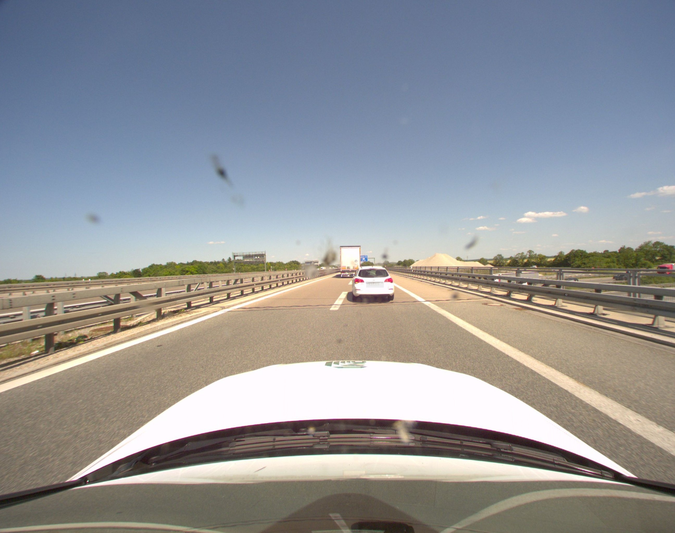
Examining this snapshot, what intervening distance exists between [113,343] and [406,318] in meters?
6.79

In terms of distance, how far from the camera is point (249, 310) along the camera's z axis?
29.4ft

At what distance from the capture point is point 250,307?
9429mm

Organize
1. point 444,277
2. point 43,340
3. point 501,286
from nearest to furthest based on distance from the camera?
1. point 43,340
2. point 501,286
3. point 444,277

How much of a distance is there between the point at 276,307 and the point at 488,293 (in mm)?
9484

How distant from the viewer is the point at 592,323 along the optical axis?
19.5 feet

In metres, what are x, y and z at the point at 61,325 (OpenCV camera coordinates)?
(-5.26, 1.12, 4.74)

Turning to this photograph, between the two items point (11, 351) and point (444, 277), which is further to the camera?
point (444, 277)

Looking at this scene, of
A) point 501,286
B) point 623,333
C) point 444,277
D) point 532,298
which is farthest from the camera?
point 444,277

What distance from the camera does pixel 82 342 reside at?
5.36 metres

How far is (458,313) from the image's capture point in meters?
7.76

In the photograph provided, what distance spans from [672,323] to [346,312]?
24.3 feet

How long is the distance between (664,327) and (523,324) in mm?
2423

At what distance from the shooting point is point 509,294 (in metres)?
10.6

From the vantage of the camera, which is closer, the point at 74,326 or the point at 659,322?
the point at 74,326

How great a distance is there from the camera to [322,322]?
683cm

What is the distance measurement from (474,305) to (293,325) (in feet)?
21.2

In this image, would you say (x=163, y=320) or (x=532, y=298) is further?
(x=532, y=298)

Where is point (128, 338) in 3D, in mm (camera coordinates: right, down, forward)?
(-4662, 1579, 5519)

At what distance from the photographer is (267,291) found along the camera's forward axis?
1521 cm

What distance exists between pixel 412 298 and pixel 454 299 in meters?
1.69

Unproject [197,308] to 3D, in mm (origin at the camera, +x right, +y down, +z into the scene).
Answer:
(-5121, 1521, 8918)

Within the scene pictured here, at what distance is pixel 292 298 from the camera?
11941 millimetres
